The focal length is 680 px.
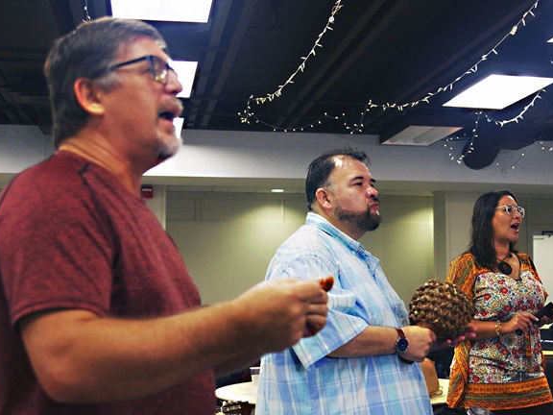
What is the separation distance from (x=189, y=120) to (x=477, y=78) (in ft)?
9.61

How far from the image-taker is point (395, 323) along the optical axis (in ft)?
6.94

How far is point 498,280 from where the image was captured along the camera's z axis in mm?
3063

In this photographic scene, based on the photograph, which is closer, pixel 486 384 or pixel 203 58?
pixel 486 384

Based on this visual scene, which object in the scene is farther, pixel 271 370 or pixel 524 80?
pixel 524 80

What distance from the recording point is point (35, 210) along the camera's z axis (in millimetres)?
808

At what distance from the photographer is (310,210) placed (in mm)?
2511

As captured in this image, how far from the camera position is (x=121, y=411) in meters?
0.88

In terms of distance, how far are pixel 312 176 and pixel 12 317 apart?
1.72m

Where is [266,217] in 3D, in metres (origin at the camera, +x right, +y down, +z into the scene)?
(-0.15, 0.15, 10.35)

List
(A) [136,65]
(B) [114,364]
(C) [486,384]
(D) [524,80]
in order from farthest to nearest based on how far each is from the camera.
(D) [524,80] → (C) [486,384] → (A) [136,65] → (B) [114,364]

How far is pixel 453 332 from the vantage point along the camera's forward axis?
207cm

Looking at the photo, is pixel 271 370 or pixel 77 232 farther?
pixel 271 370

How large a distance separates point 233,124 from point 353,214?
473 cm

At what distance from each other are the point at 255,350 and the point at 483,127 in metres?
6.32

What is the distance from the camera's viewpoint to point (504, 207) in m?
3.24

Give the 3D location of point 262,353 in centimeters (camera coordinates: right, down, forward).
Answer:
(-2, 20, 93)

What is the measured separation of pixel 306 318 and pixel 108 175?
1.11ft

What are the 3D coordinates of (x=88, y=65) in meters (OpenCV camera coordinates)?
(-0.27, -0.20, 0.97)

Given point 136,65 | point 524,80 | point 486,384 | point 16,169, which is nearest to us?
point 136,65

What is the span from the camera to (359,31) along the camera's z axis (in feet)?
13.6

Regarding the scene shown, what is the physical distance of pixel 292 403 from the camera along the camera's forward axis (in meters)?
1.99

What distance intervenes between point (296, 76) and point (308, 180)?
3028 mm
